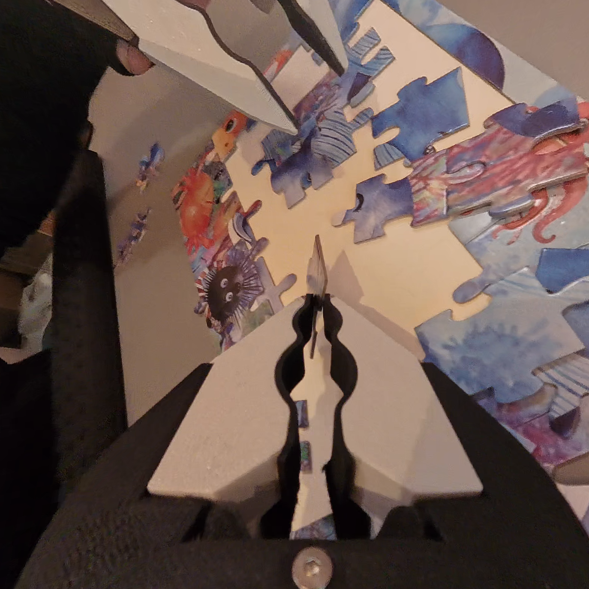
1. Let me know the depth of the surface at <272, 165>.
About 24.5 cm
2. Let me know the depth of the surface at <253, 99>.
About 15.1 cm
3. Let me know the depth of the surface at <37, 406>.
About 32.1 cm
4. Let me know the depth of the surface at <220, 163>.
About 28.9 cm
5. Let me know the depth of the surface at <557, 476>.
About 10.0 cm
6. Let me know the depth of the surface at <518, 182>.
About 13.6 cm
